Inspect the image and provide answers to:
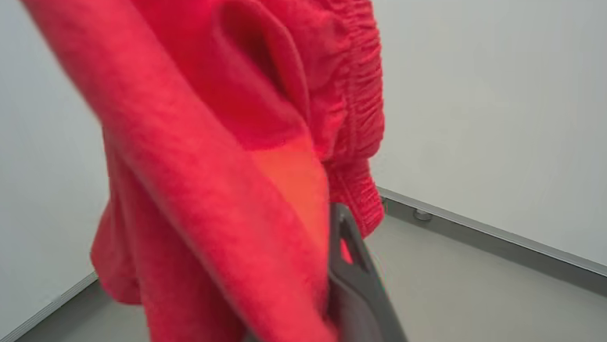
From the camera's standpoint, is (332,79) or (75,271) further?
(75,271)

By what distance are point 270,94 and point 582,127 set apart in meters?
0.56

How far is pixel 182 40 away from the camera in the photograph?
0.09 meters

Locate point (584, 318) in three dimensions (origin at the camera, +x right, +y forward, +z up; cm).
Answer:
(45.1, 58.3, -23.6)

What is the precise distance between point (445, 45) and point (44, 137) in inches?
21.75

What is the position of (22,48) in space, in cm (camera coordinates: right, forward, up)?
(-31.7, 43.1, 13.8)

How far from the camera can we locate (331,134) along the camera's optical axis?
12.1 centimetres

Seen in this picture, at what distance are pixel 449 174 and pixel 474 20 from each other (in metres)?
0.25

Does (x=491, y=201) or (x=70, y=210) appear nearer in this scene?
(x=70, y=210)

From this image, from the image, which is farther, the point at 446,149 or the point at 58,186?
the point at 446,149

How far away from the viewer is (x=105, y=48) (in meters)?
0.07

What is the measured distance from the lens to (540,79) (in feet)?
1.64

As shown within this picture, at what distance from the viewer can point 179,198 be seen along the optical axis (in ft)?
0.23

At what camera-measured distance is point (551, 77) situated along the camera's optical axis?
0.49 meters

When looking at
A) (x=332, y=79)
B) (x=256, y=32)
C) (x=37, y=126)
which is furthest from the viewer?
(x=37, y=126)

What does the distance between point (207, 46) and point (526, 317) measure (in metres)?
0.68

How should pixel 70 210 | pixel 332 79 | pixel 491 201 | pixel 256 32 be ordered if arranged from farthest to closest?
pixel 491 201 → pixel 70 210 → pixel 332 79 → pixel 256 32

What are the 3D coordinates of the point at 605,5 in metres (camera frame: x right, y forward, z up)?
(0.349, 0.426, 0.191)

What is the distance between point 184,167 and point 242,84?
0.03 m

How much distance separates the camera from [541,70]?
49.4 centimetres

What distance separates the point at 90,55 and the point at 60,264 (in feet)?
1.96

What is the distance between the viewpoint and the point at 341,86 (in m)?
0.12

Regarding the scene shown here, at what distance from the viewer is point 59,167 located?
0.51m
